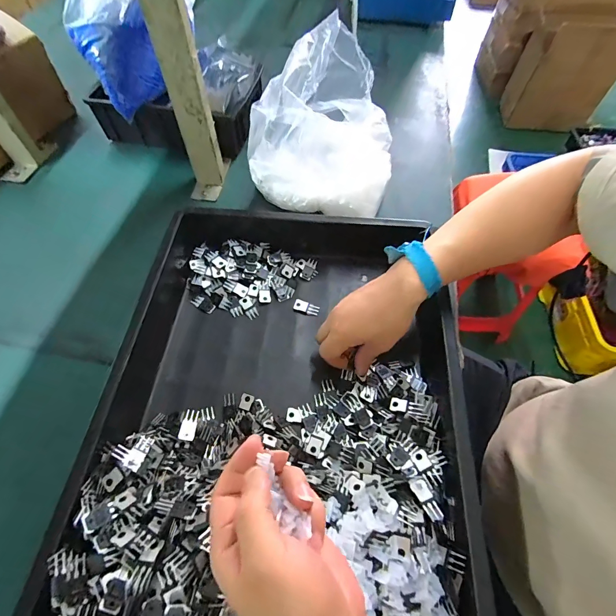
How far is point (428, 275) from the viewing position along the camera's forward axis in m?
0.34

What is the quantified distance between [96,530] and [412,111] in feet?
2.89

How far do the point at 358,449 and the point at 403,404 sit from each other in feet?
0.23

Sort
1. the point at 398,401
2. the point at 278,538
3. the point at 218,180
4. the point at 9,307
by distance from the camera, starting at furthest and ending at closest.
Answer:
the point at 218,180 → the point at 9,307 → the point at 398,401 → the point at 278,538

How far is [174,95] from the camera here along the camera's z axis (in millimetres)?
505

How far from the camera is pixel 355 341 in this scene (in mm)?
372

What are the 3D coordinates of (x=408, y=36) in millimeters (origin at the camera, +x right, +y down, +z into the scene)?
(278, -755, 961)

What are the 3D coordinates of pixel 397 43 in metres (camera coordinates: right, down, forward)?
(0.245, -0.723, 0.944)

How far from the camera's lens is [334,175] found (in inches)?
20.01

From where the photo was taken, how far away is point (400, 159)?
645mm

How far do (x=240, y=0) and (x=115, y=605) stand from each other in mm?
1525

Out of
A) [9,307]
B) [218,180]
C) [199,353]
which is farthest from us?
[218,180]

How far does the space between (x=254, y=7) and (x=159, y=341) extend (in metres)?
1.32

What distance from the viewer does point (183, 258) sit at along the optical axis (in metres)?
0.51

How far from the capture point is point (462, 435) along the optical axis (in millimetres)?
336

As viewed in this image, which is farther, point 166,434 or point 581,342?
point 581,342

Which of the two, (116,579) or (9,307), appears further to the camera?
(9,307)

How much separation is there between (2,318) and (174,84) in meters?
0.42

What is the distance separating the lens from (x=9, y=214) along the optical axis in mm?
611

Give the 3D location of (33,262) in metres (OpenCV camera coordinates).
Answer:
(-0.450, -0.074, 0.568)

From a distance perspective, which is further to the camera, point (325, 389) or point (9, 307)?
point (9, 307)

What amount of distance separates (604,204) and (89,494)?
0.53 meters

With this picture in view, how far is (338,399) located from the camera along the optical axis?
413mm
